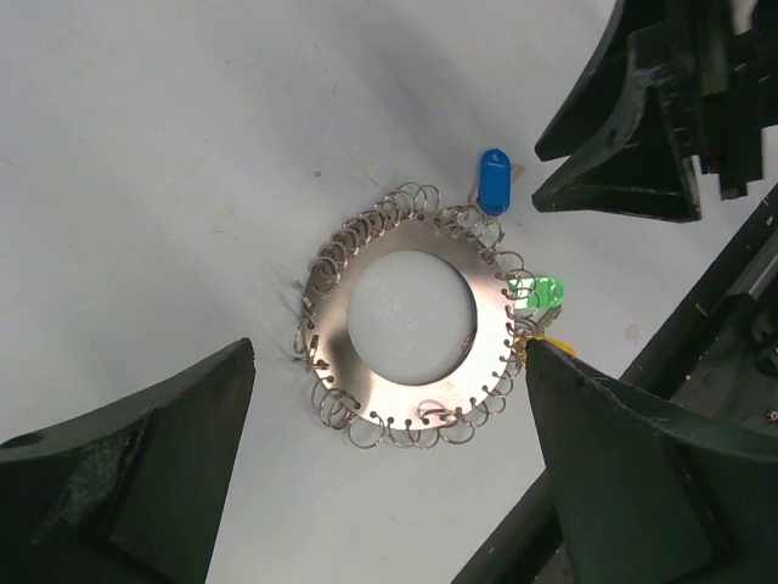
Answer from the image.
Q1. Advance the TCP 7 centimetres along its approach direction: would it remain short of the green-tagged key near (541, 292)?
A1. yes

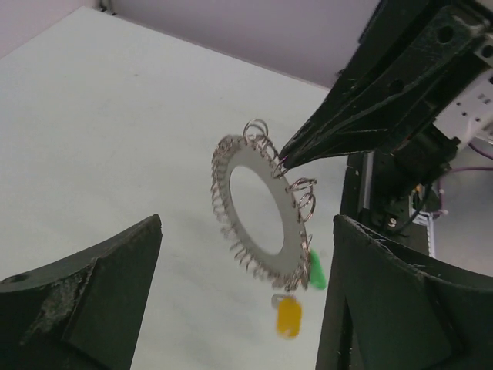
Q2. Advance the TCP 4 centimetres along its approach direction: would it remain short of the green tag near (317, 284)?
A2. yes

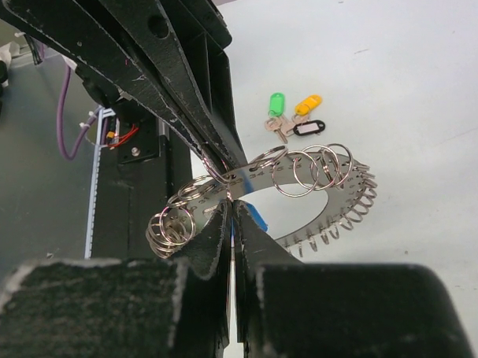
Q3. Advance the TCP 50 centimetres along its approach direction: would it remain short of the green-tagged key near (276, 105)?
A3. no

